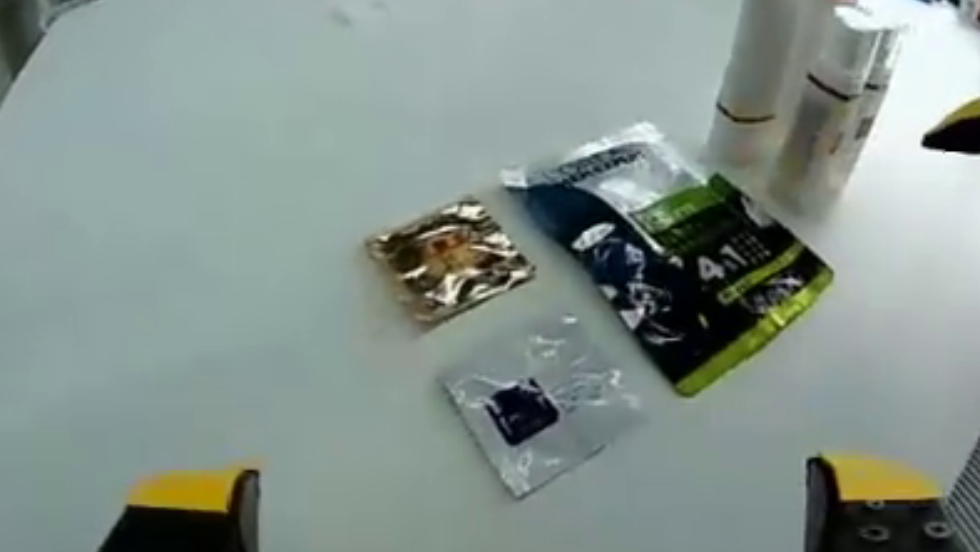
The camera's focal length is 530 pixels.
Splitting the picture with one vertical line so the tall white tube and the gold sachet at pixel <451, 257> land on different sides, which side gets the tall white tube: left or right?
right
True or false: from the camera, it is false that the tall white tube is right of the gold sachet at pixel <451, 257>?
false
